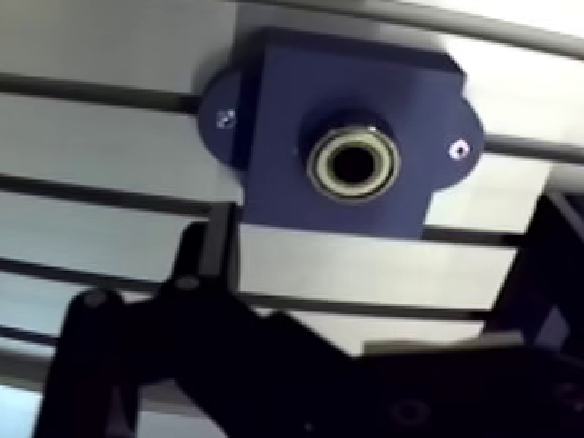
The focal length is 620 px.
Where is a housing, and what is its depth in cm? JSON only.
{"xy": [293, 110], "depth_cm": 22.6}
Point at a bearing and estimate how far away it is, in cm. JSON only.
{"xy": [319, 163], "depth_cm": 22.5}
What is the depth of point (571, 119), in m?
0.256
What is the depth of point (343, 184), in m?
0.229
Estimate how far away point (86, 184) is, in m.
0.267
